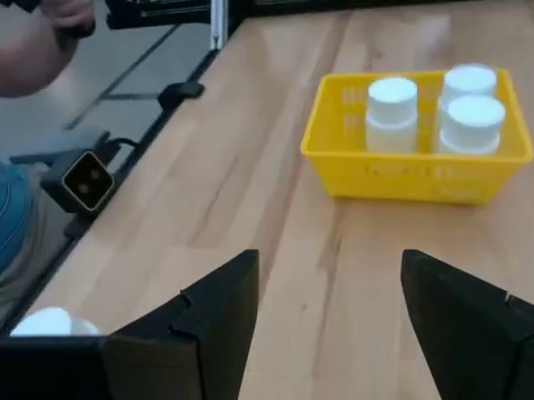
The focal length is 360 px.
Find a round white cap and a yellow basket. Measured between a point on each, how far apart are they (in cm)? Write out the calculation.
Round white cap: pixel (393, 90), depth ≈ 27.2 cm
Yellow basket: pixel (422, 176), depth ≈ 26.0 cm
Offset across the image ≈ 6.8 cm
Depth offset = 27.2 - 26.0 = 1.2 cm
Straight-line distance = √(offset across the image² + depth offset²) = √(6.8² + 1.2²) = 6.9 cm
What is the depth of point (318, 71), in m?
0.45
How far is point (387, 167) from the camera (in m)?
0.26
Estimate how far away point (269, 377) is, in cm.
22.0
